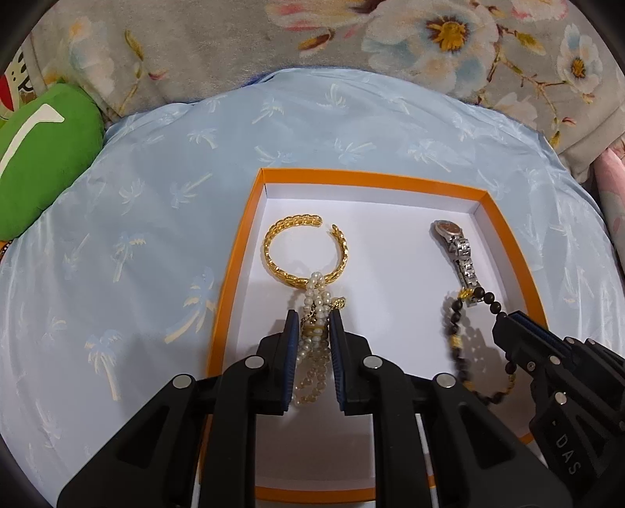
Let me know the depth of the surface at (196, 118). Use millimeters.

around 261 millimeters

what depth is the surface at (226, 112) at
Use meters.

around 0.266 meters

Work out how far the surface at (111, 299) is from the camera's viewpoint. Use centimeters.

around 13.6 centimeters

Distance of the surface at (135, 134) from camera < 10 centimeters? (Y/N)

N

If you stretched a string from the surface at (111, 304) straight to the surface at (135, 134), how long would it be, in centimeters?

around 26.0 centimeters

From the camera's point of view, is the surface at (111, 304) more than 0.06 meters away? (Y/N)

Y

